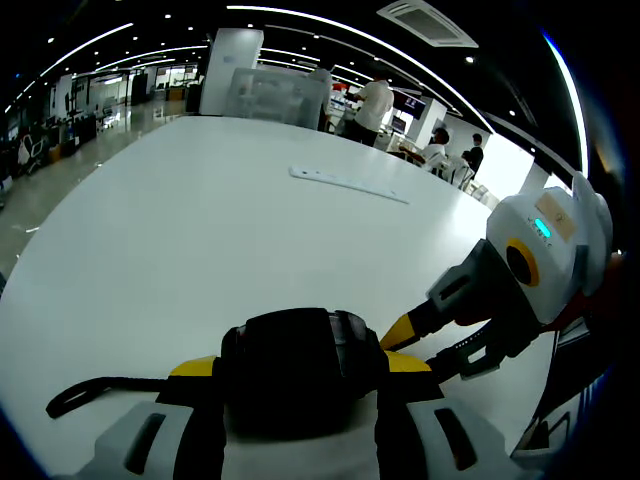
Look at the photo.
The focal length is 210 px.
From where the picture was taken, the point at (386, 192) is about 40.3 cm away.
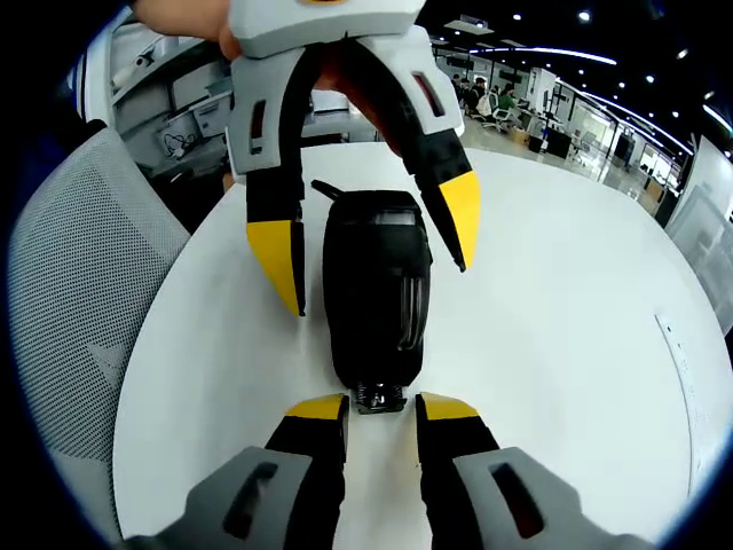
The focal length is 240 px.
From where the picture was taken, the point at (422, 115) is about 8.4 cm away.
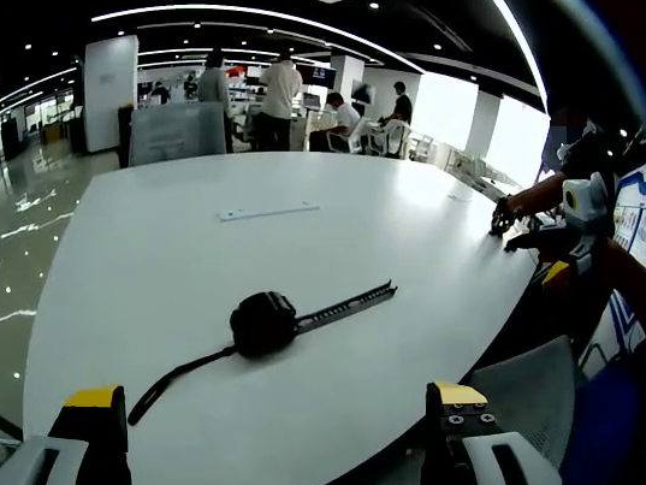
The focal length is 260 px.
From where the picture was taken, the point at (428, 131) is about 480.8 cm away.
